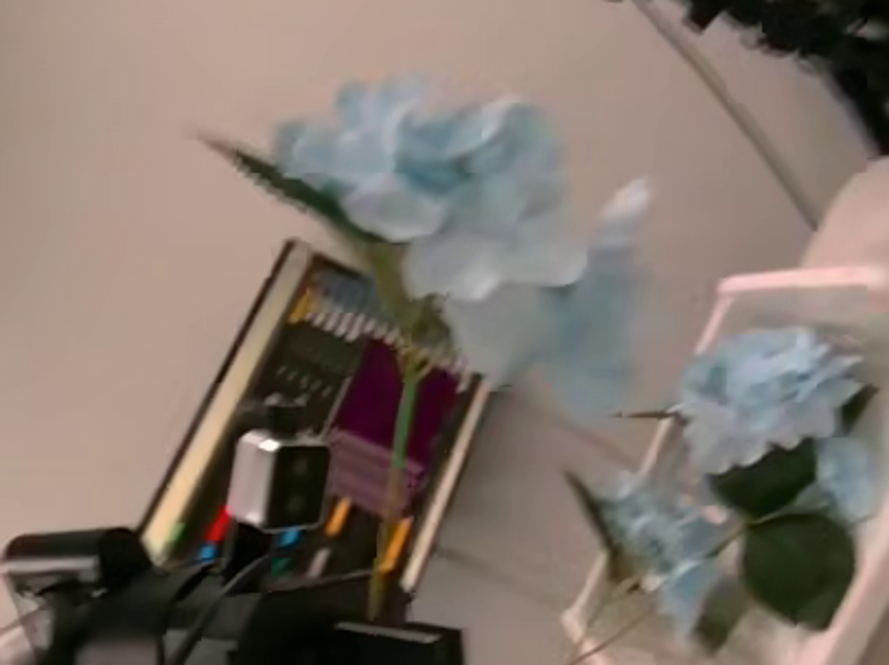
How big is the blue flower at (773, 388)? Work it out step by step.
Real size ≈ 14.5 cm
Edges: (684, 420), (860, 358)
Size in the image = √((860 − 684)² + (420 − 358)²) = 187 px
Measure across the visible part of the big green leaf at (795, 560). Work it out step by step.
Real size ≈ 8.5 cm
Edges: (770, 612), (819, 514)
Size in the image = √((819 − 770)² + (612 − 514)²) = 110 px
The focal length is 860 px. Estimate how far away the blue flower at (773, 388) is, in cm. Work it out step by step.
Depth = focal length × real size ÷ size in the image = 860 × 14.5 ÷ 187 = 66.7 cm
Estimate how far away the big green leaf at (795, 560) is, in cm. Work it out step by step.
Depth = focal length × real size ÷ size in the image = 860 × 8.5 ÷ 110 = 66.5 cm
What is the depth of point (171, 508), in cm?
208.2
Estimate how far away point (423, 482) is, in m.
2.069
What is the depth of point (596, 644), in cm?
77.2
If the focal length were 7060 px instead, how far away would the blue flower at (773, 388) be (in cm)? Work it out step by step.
Depth = focal length × real size ÷ size in the image = 7060 × 14.5 ÷ 187 = 547.4 cm
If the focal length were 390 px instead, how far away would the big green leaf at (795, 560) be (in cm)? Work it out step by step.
Depth = focal length × real size ÷ size in the image = 390 × 8.5 ÷ 110 = 30.1 cm
